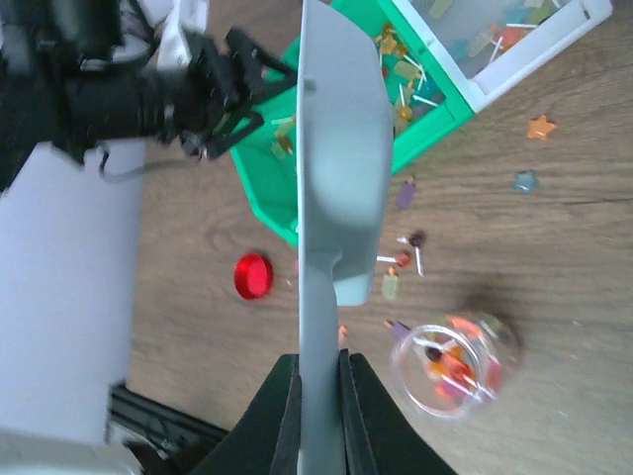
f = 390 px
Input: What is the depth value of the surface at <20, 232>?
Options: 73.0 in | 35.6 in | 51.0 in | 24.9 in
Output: 24.9 in
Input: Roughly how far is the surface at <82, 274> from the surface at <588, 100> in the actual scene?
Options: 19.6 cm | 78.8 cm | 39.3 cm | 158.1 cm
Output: 78.8 cm
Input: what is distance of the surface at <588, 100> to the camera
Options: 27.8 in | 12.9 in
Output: 12.9 in
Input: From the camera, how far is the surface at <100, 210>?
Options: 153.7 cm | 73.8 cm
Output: 73.8 cm
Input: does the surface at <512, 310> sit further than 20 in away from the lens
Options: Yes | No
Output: No
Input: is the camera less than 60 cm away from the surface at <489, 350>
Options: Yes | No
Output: Yes
